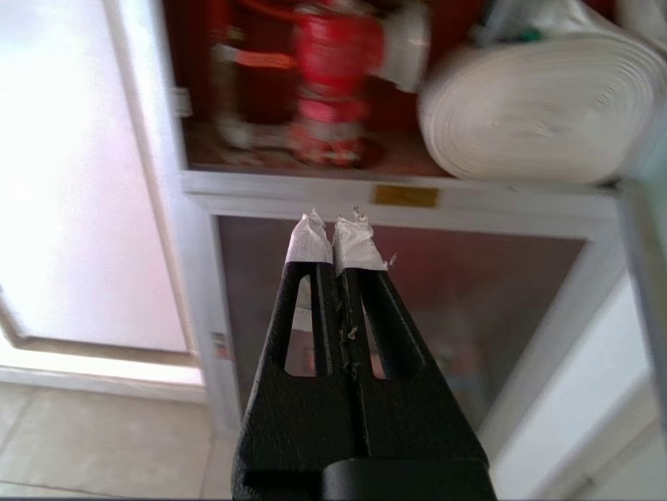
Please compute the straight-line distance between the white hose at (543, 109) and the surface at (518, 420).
That's roughly 73.6 centimeters.
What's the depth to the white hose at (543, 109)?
I'd say 61.6 centimeters.
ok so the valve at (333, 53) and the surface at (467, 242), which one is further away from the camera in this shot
That would be the surface at (467, 242).
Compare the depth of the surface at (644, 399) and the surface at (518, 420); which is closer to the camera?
The surface at (644, 399), by the look of it.
